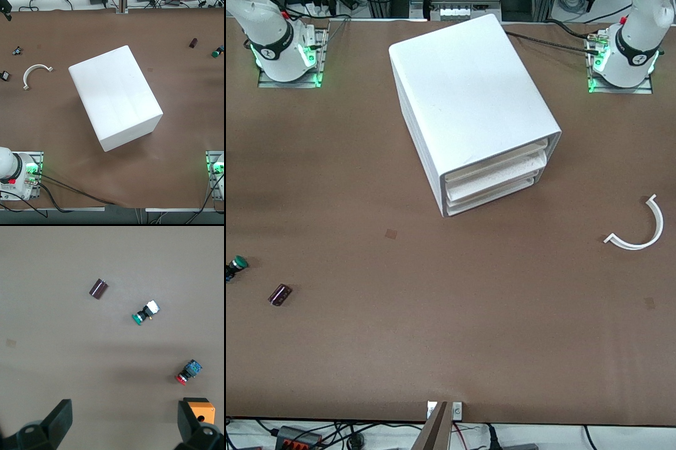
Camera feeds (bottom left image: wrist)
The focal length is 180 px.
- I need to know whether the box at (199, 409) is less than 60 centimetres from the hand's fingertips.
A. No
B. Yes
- B.
